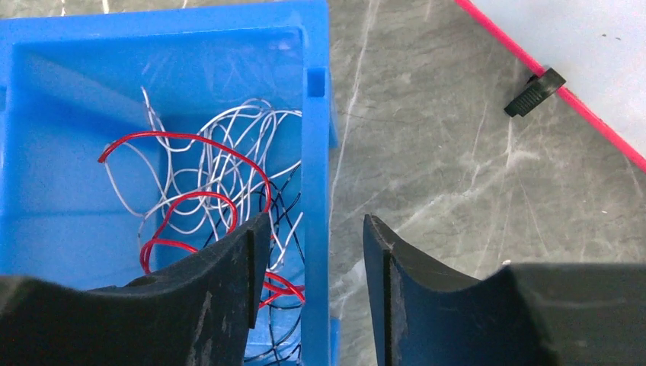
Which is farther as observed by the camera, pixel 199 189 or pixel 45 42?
pixel 199 189

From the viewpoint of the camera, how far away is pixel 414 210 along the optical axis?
237 millimetres

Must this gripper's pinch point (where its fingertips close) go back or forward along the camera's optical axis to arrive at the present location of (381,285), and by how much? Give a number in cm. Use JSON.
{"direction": "back", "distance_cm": 5.4}

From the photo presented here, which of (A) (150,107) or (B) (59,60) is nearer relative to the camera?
(B) (59,60)

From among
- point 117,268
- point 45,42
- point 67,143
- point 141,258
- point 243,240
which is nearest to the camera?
point 243,240

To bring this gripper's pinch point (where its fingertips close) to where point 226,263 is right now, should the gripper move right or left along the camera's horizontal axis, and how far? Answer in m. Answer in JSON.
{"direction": "left", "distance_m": 0.022}

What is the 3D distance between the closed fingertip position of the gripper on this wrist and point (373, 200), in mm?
99

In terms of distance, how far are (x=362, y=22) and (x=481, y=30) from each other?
8.8cm

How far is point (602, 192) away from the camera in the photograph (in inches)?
9.00

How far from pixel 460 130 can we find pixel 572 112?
80 mm

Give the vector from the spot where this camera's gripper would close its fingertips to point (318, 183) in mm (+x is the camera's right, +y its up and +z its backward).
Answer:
(1, 18, 19)

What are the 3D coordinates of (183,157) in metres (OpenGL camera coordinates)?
(-0.105, 0.017, -0.238)

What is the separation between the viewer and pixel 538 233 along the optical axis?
0.753 feet

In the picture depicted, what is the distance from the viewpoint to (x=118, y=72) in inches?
6.80

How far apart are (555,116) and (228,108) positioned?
9.29 inches

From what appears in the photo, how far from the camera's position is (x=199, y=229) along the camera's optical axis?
9.35 inches

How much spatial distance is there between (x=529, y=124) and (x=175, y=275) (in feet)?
0.814

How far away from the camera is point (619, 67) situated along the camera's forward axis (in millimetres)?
186

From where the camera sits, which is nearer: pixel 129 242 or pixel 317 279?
pixel 317 279

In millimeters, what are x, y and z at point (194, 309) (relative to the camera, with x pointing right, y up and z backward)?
(-27, -25, -66)

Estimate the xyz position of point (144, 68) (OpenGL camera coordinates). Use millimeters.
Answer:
(-97, 59, -172)

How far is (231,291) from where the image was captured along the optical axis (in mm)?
90

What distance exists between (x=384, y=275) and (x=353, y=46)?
8.03 inches

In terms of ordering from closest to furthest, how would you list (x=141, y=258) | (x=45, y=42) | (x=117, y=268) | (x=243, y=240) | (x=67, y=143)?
(x=243, y=240)
(x=45, y=42)
(x=67, y=143)
(x=117, y=268)
(x=141, y=258)

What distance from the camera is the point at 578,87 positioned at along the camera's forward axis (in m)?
0.206

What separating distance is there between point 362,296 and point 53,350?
0.706 feet

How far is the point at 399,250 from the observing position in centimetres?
9.6
